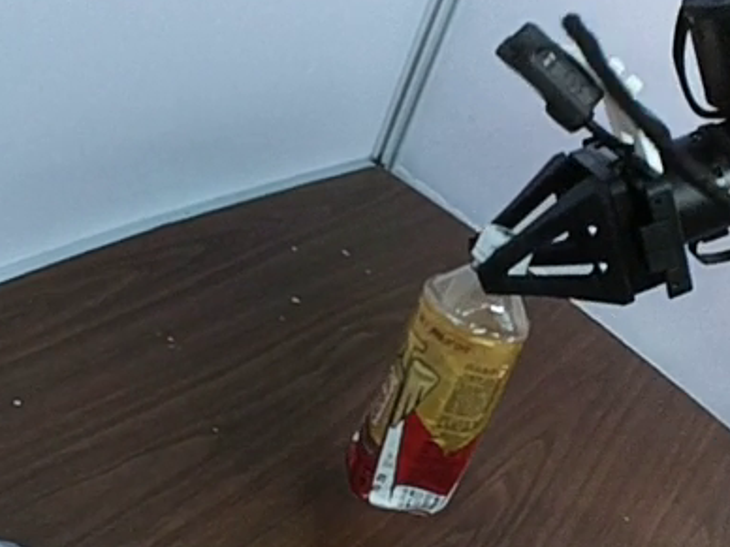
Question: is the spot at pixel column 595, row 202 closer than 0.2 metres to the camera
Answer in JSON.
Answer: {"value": false}

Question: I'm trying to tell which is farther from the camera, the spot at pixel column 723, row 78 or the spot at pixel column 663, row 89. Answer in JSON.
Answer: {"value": "spot at pixel column 663, row 89"}

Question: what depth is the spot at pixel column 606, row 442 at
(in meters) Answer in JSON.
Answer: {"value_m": 0.58}

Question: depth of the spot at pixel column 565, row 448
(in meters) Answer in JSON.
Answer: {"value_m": 0.56}

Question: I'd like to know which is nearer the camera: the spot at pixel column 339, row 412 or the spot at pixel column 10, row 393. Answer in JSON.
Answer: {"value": "spot at pixel column 10, row 393"}

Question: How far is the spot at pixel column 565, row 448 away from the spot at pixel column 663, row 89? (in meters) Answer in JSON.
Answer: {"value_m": 0.44}

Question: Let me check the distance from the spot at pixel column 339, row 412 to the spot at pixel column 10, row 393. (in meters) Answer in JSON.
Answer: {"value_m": 0.26}

